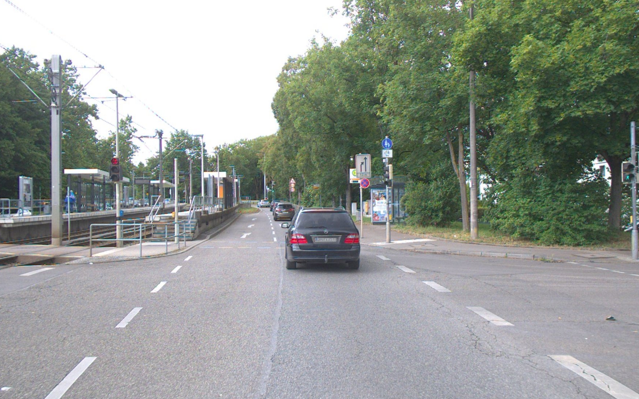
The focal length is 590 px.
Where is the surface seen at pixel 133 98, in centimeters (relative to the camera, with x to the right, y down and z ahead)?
(-789, -409, 2490)

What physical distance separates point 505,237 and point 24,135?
46.4 meters

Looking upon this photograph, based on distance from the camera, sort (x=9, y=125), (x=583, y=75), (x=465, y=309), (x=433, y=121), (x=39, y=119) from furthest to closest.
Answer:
1. (x=39, y=119)
2. (x=9, y=125)
3. (x=433, y=121)
4. (x=583, y=75)
5. (x=465, y=309)

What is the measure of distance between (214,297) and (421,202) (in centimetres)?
2107

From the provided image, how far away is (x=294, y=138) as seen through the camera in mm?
48837

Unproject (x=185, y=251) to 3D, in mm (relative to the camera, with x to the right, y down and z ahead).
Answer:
(-4356, 1615, 19073)

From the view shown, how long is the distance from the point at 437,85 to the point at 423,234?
6.16 m

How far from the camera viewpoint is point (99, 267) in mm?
14190

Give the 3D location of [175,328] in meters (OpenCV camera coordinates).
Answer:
(-1.75, 1.50, 7.13)

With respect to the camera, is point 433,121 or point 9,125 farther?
point 9,125

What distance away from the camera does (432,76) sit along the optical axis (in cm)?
2439

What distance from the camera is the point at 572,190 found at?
20.4 m

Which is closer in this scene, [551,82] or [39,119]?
[551,82]

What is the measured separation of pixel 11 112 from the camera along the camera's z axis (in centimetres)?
5343

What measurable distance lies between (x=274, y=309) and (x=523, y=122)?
13318mm

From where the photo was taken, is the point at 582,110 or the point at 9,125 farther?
the point at 9,125

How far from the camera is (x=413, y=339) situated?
6.72 metres

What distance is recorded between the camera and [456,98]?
2398cm

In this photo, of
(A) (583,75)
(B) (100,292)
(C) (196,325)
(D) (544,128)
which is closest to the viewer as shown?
(C) (196,325)

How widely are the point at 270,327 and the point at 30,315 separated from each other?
3.39m

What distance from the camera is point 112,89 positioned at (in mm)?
20090

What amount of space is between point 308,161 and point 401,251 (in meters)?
32.4

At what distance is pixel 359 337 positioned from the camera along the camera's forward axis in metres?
6.80
